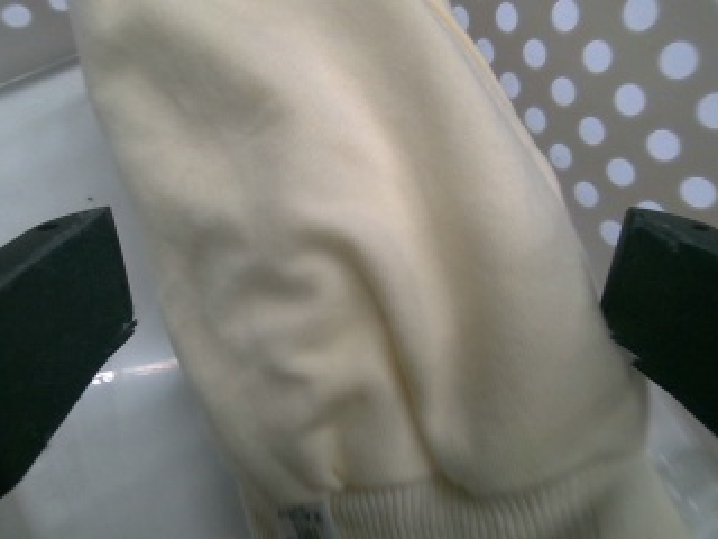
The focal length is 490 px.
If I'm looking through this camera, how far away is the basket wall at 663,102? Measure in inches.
Roughly 5.0 in
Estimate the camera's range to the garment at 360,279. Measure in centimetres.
Roughly 9.1 cm
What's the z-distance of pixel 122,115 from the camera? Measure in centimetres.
Roughly 11.1 cm
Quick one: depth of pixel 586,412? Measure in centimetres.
Roughly 8.2 cm
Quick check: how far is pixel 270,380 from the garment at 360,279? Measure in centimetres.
Roughly 2.8 cm
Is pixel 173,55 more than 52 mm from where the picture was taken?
Yes
